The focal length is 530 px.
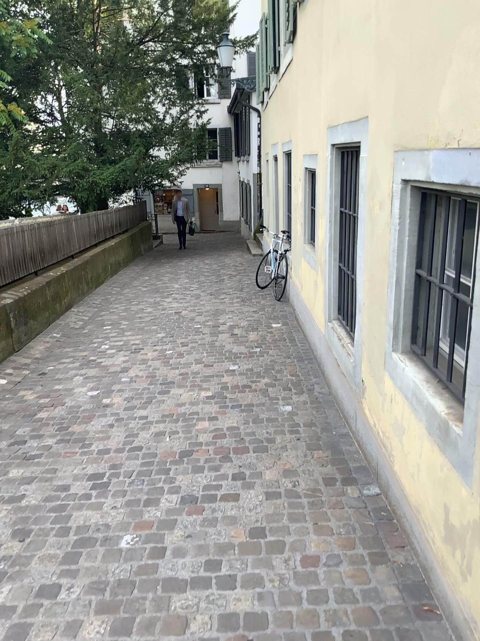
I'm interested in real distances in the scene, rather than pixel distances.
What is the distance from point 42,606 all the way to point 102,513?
2.05 feet

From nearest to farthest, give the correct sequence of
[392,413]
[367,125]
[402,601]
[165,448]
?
[402,601]
[392,413]
[367,125]
[165,448]

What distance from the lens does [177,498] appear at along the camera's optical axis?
272 cm

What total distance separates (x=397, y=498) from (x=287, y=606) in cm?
75

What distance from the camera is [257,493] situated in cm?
271

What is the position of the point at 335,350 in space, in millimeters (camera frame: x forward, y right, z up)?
(4059, 734, -283)

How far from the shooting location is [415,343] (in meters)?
2.41

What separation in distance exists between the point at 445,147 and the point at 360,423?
6.18ft

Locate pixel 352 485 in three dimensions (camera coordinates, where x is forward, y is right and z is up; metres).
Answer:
(2.73, 0.58, -0.88)

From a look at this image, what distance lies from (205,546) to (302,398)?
185cm

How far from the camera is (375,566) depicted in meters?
2.14

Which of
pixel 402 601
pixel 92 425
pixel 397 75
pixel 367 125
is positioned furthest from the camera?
pixel 92 425

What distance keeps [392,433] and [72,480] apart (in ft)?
5.78

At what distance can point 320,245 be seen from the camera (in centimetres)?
439

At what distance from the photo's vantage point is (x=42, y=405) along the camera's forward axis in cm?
413

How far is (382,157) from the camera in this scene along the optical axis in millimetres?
2490

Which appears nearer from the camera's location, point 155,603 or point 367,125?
point 155,603

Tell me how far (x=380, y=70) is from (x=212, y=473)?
221 centimetres

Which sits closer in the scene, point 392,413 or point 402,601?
point 402,601

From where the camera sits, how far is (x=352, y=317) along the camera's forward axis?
364cm

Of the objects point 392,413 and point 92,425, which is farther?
point 92,425

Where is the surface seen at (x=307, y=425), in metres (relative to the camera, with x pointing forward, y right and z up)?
(3.50, 0.45, -0.74)

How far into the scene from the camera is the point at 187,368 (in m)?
4.76
